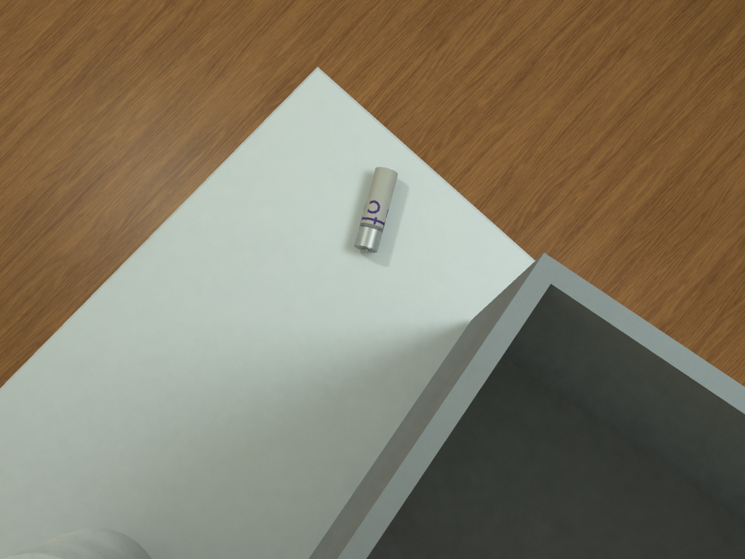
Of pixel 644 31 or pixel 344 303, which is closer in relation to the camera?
pixel 344 303

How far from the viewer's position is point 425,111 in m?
1.186

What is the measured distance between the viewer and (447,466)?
0.492 metres

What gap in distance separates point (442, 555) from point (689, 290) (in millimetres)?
781

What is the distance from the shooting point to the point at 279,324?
0.507 m

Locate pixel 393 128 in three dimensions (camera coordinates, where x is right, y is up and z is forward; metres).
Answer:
(0.030, 0.210, 1.182)

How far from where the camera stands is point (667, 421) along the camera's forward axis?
37.0 centimetres

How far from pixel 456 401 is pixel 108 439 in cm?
28.7

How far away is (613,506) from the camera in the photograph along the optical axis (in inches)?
19.22

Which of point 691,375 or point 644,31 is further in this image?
point 644,31

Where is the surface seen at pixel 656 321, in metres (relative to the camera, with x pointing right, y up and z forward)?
(0.382, -0.056, 1.141)

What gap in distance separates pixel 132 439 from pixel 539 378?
0.240m

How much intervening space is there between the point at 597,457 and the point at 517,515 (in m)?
0.058

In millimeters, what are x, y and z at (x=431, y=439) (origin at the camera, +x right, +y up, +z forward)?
(20, -53, 281)

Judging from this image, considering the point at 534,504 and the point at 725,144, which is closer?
the point at 534,504

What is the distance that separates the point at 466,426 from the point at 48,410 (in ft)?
0.807

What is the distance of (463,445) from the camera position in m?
0.494

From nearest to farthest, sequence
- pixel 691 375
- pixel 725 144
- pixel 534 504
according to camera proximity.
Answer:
pixel 691 375 → pixel 534 504 → pixel 725 144

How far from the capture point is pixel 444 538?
486mm

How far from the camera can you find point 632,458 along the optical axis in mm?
492

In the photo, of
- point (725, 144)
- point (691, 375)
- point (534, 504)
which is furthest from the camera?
point (725, 144)

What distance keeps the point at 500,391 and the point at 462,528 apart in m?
0.081

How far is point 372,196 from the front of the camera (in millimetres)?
506
